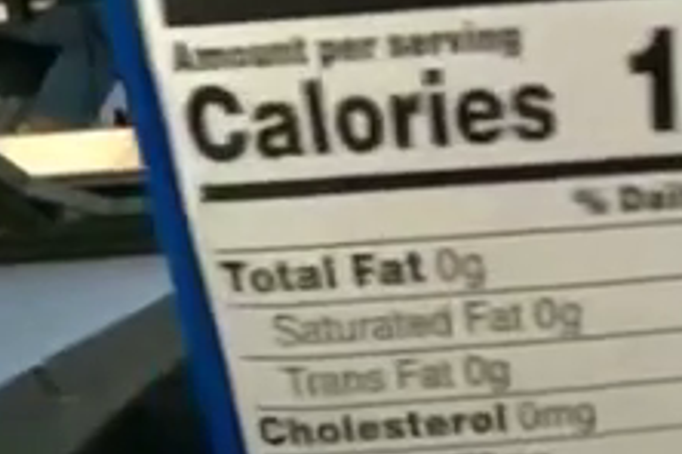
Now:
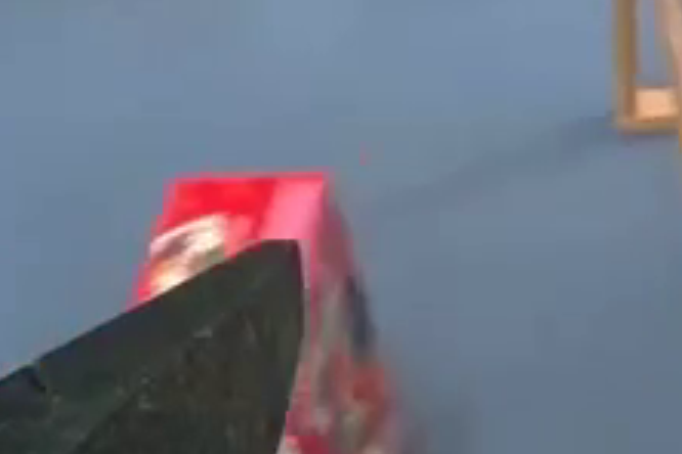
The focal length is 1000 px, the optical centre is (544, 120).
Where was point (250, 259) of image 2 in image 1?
on the gripper
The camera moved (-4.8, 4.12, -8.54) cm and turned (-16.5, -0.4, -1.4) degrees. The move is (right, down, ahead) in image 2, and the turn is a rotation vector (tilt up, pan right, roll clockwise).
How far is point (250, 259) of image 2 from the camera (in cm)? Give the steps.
In image 1: it moves with the camera, so can't triangulate
Estimated depth ≈ 9.7 cm
